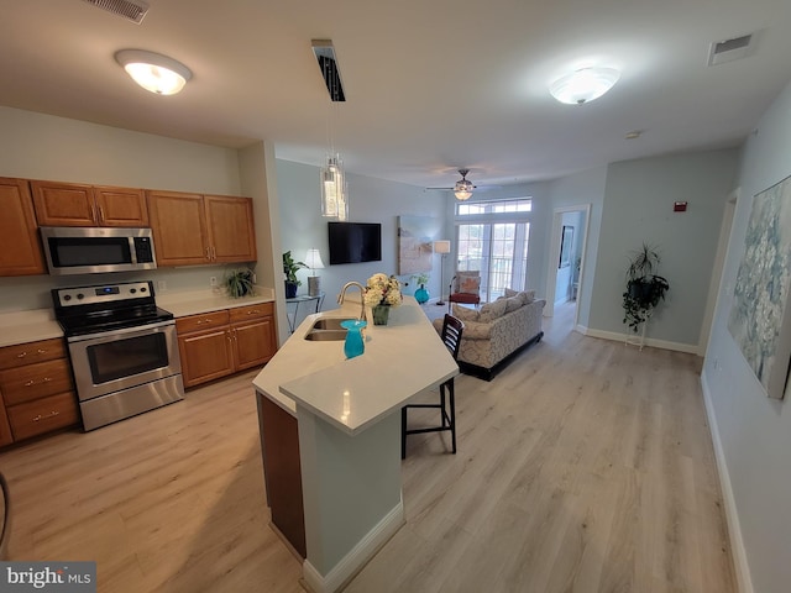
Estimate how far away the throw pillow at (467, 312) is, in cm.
379.5
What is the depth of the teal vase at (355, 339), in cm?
189.8
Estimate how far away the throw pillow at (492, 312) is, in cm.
372.0
